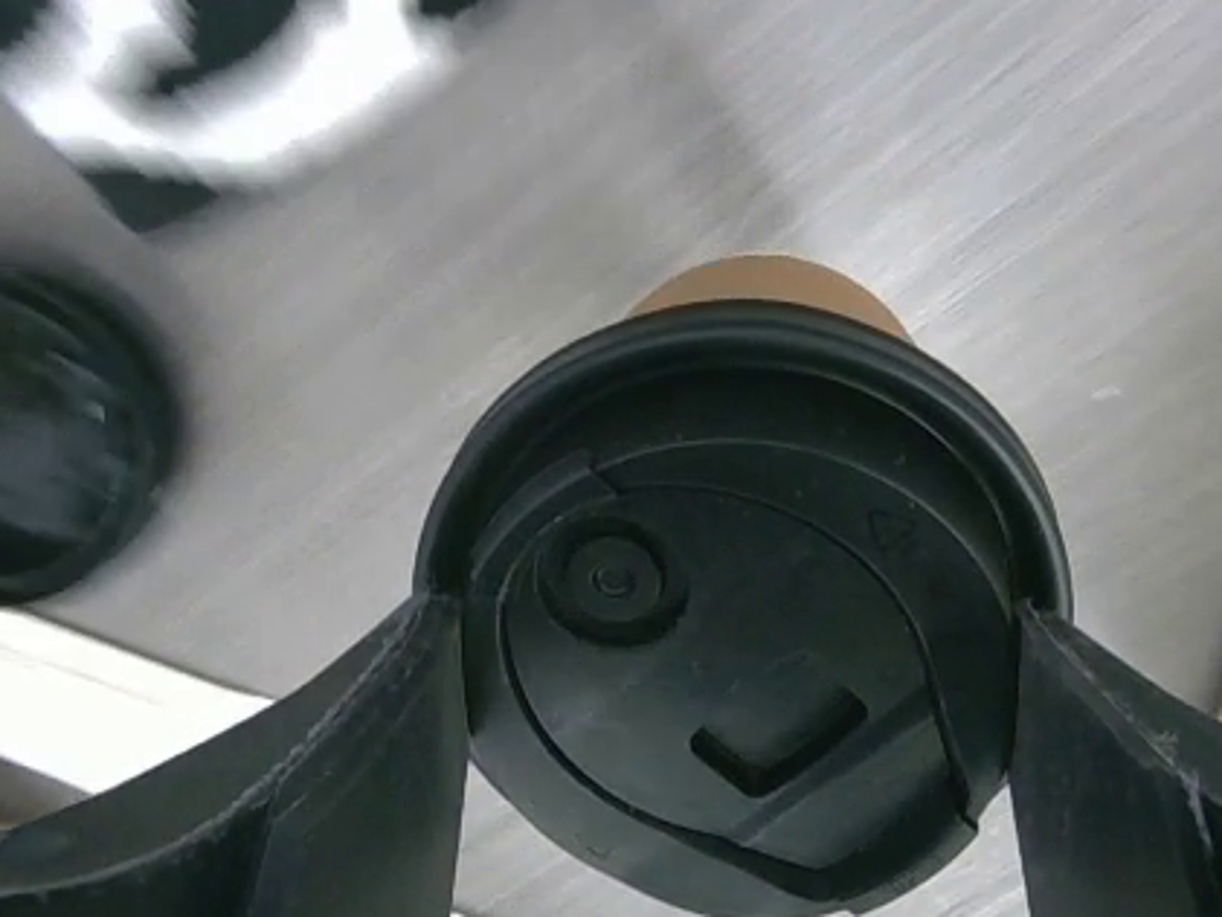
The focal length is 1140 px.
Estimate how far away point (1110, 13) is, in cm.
29.3
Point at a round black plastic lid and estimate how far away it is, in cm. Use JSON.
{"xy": [7, 430], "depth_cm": 30.1}
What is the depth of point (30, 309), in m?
0.28
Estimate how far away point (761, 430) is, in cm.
13.2
